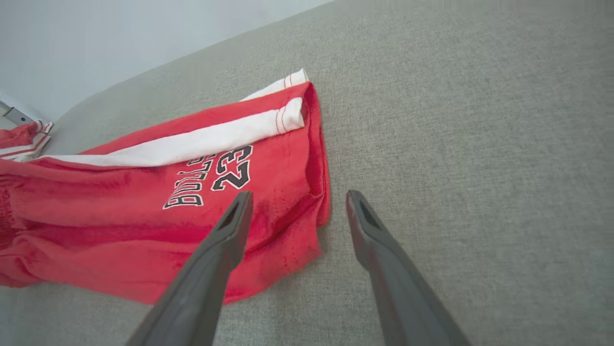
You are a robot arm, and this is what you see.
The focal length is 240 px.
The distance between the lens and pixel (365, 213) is 0.090 meters.
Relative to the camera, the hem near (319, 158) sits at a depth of 0.138 meters.
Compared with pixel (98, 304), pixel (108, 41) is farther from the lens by 0.403 meters.
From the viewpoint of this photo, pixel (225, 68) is 0.264 meters away.
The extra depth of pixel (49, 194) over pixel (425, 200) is 0.069 meters.
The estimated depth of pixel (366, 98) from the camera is 0.162 meters.
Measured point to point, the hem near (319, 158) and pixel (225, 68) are 0.192 meters apart.
